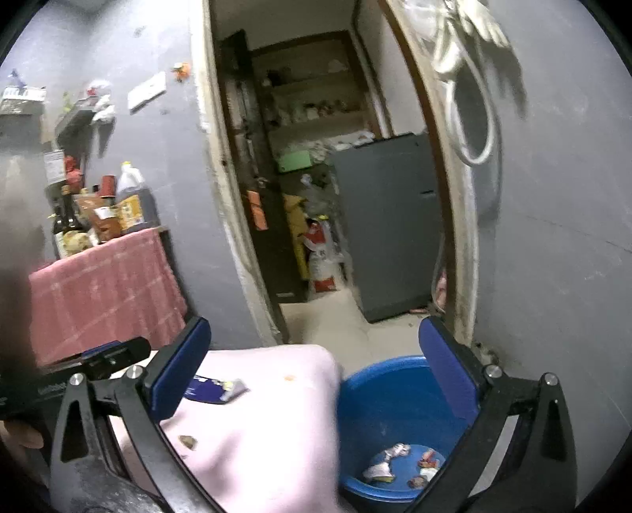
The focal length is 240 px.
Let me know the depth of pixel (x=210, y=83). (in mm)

Approximately 599 millimeters

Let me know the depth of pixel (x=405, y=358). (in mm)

Approximately 382 millimeters

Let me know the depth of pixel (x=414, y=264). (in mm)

Approximately 1085 millimeters

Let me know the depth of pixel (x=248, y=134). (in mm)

Approximately 1388 millimeters

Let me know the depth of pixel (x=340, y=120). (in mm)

Approximately 1762 millimeters

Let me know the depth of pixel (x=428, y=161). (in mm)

Approximately 975 millimeters

